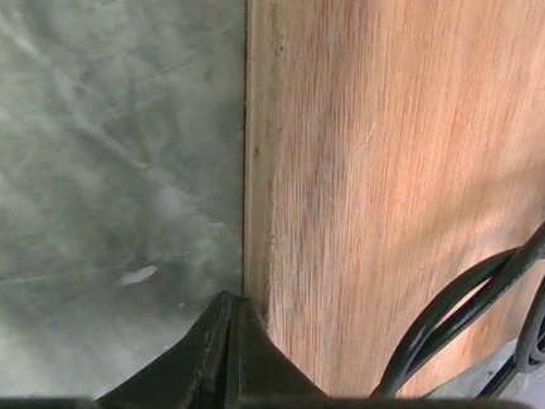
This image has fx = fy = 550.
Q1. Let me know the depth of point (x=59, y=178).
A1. 10.5 centimeters

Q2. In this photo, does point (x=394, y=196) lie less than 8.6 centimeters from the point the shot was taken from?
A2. No

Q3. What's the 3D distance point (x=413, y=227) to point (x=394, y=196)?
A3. 1.8 centimeters

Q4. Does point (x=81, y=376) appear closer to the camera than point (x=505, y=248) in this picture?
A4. Yes

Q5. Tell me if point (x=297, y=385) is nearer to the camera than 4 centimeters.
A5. No

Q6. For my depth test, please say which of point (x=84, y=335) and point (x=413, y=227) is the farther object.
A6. Point (x=413, y=227)

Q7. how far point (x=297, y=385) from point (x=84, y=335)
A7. 6.5 centimeters

